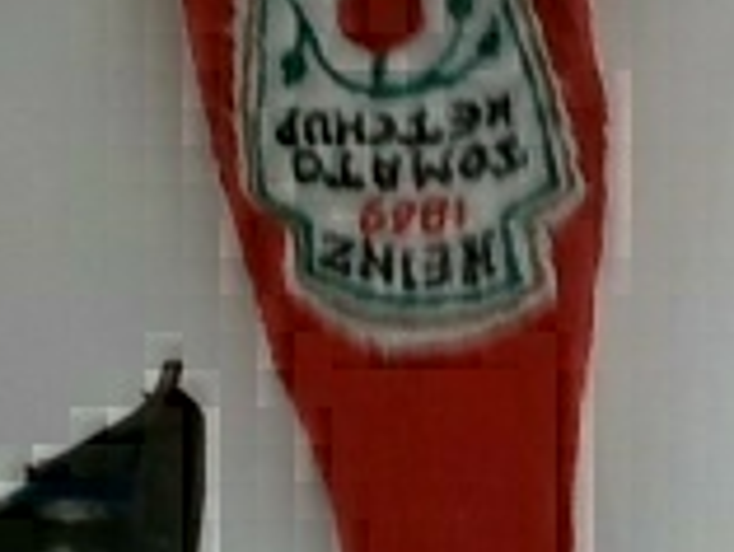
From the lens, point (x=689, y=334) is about 0.29 m away.
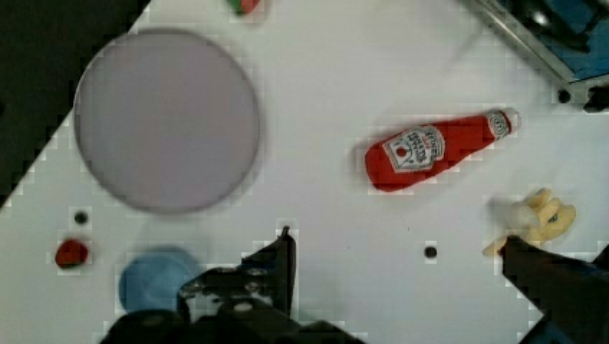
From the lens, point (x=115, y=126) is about 0.55 m away.
